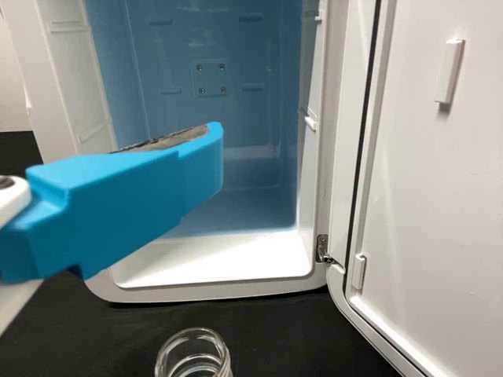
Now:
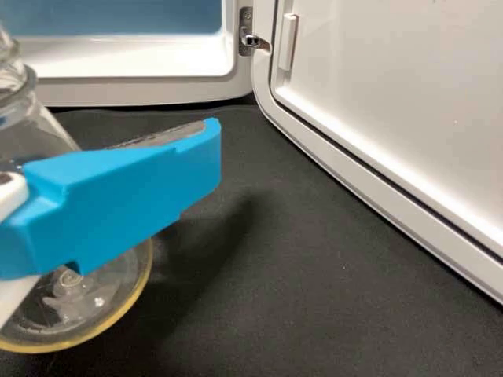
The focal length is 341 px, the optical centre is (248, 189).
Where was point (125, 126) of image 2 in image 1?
[230, 319]
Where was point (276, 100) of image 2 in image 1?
[351, 306]
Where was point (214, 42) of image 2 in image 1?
[290, 236]
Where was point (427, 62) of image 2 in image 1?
[473, 331]
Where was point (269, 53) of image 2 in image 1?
[342, 271]
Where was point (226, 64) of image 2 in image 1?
[306, 265]
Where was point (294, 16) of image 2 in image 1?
[363, 258]
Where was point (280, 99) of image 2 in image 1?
[355, 307]
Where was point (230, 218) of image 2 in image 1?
out of view
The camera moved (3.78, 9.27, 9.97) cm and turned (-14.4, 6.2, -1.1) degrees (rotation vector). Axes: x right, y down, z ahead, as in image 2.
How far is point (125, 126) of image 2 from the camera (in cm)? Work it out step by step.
Same point in image 1: (230, 319)
Lens distortion: small
Corrected for the turn = (230, 319) rotated by (14.4, -6.2, 1.1) degrees = (193, 228)
Parallax in y = 228 - 126 = 102 px
Pixels from centre = 228 - 189 = 39 px
Depth = (focal length · move down - pixels from centre · move ahead) / parallax = (341 · 9.27 - 39 · 9.97) / 102 = (3161.07 - 388.83) / 102 = 2772.24 / 102 = 27.2 cm
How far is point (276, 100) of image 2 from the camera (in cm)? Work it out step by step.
Same point in image 1: (351, 306)
Lens distortion: small
Corrected for the turn = (351, 306) rotated by (14.4, -6.2, 1.1) degrees = (306, 216)
Parallax in y = 216 - 100 = 116 px
Pixels from centre = 216 - 189 = 27 px
Depth = (focal length · move down - pixels from centre · move ahead) / parallax = (341 · 9.27 - 27 · 9.97) / 116 = (3161.07 - 269.19) / 116 = 2891.88 / 116 = 24.9 cm
